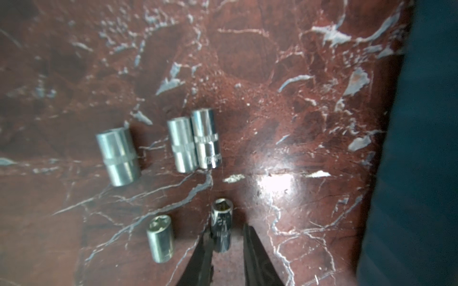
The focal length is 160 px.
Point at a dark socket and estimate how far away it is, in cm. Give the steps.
Location: (221, 227)
Endpoints: (219, 252), (222, 198)
Size in pixels = √((222 - 219)² + (252 - 198)²) = 54 px
Physical size ≈ 2.9 cm
Depth = focal length · physical size / size in pixels = 160 · 2.9 / 54 = 8.6 cm
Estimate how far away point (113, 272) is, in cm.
10.1
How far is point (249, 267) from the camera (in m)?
0.078
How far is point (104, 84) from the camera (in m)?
0.073
